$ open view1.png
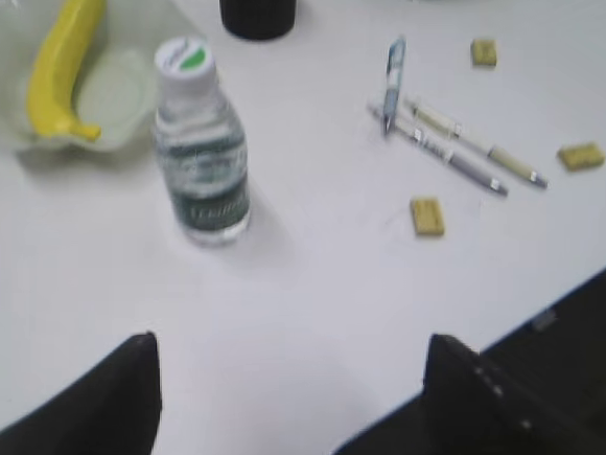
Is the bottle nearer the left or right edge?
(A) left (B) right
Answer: A
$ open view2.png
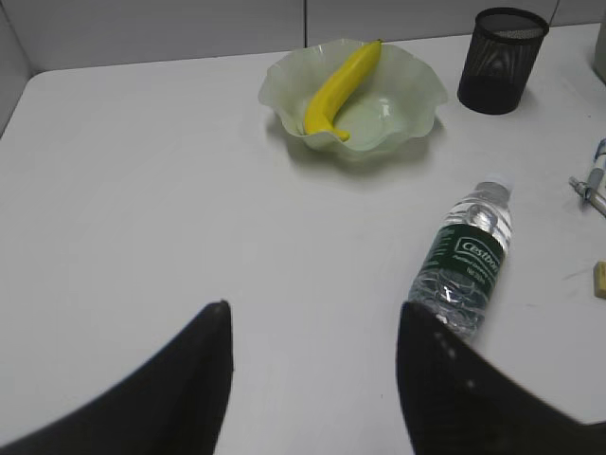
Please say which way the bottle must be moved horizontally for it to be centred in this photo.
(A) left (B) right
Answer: A
